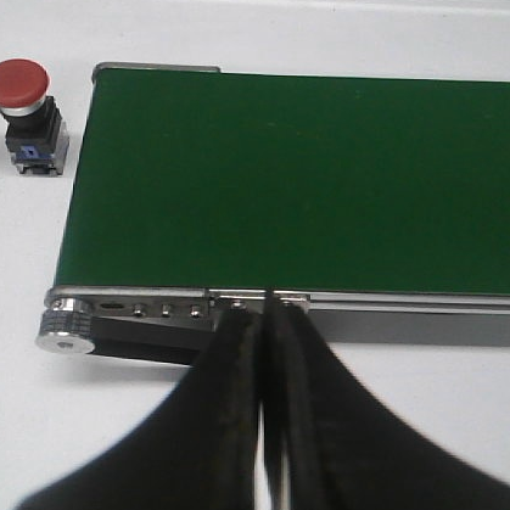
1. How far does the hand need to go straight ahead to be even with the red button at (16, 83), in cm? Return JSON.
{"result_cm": 27.0}
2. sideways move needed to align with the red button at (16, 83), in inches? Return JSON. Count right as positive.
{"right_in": -5.6}
